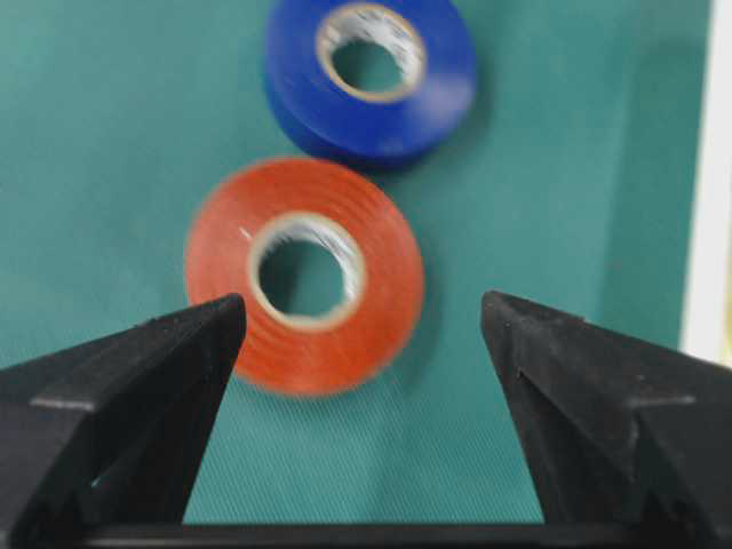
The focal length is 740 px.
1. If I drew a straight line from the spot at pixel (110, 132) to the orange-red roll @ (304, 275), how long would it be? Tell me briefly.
8.1 cm or so.
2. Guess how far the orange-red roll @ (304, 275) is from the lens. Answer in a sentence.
Its depth is about 25.0 cm.
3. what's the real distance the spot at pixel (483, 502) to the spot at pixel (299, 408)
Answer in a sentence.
It's about 6.7 cm.
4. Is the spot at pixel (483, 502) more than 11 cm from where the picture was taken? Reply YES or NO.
YES
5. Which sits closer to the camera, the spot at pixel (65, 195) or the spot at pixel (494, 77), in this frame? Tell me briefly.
the spot at pixel (65, 195)
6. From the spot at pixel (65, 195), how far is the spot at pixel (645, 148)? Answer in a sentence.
It comes to 21.2 cm.
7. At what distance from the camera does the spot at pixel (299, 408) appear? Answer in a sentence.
It's 23.8 cm away.
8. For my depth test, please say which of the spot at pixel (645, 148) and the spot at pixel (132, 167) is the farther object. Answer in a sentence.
The spot at pixel (645, 148) lies farther out.
